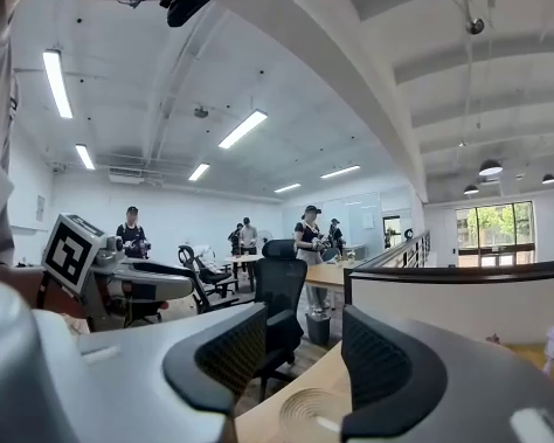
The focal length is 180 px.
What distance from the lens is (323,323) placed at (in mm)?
1610

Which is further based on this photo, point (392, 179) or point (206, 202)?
point (206, 202)

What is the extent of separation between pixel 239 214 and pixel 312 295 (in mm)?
4723

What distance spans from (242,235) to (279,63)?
4084 millimetres

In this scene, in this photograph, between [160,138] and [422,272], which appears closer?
[422,272]

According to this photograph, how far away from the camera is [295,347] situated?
107.2cm

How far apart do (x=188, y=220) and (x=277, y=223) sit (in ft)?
10.696

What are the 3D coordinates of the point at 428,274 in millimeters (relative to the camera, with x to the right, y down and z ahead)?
(582, 208, 525)

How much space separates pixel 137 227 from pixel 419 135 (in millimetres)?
6525

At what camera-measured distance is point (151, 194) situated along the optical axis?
5018 mm

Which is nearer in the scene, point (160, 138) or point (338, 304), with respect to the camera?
point (338, 304)

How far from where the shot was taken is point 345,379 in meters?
0.399

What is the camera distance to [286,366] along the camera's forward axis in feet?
4.396

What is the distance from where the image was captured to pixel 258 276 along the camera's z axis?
5.023 feet

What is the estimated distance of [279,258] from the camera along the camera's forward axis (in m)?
1.459

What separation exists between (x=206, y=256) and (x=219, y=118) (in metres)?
2.950

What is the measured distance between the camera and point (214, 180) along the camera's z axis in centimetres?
599.6

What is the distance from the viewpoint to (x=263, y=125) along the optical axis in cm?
380.5

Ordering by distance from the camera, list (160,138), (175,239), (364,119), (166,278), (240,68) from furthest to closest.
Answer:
(175,239), (160,138), (240,68), (364,119), (166,278)

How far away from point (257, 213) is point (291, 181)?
5.886 feet

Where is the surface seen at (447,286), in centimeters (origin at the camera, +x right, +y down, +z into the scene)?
(58.5, 23.3, 42.9)

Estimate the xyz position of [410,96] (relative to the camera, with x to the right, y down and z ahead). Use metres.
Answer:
(2.508, -2.483, 2.422)

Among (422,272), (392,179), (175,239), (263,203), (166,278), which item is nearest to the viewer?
(166,278)
